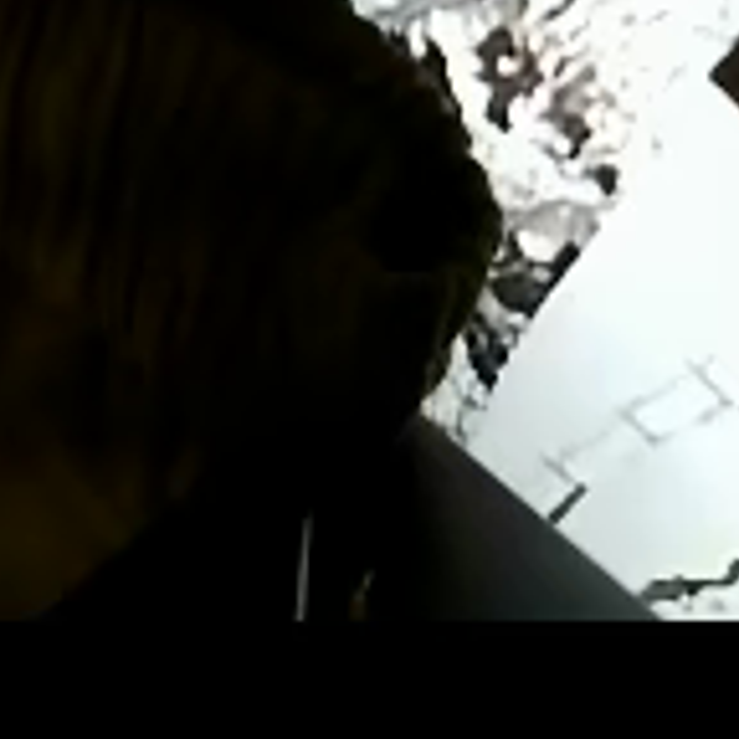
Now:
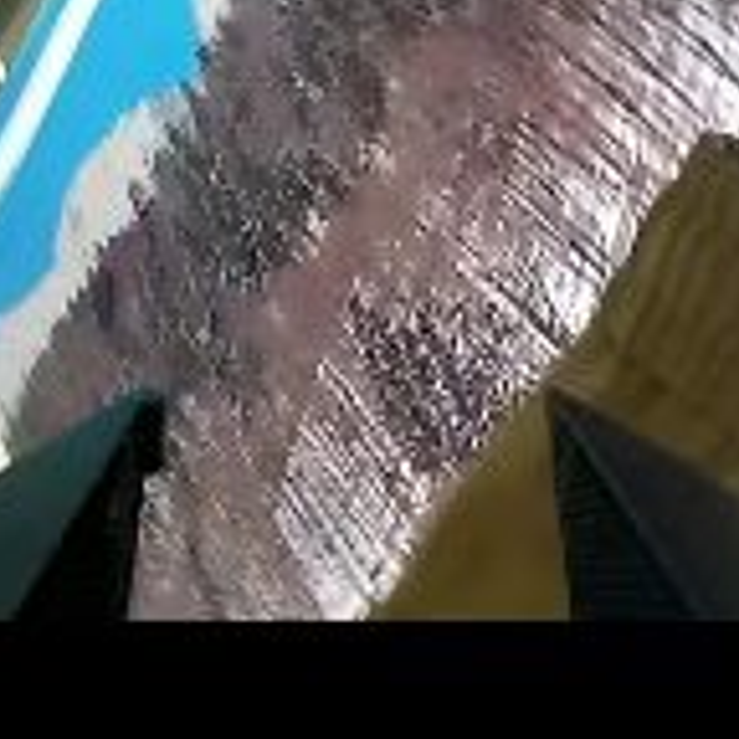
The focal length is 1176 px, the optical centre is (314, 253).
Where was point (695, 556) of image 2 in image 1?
on the gripper
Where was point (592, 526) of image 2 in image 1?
on the gripper
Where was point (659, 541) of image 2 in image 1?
on the gripper
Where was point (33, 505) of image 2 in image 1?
on the gripper
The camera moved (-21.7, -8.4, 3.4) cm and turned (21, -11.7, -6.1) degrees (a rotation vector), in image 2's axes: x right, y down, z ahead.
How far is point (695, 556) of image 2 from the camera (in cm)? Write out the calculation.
In image 1: it moves with the camera, so can't triangulate
Depth by eye: about 13.6 cm
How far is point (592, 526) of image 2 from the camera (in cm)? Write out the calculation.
In image 1: it moves with the camera, so can't triangulate
Depth by eye: about 16.9 cm
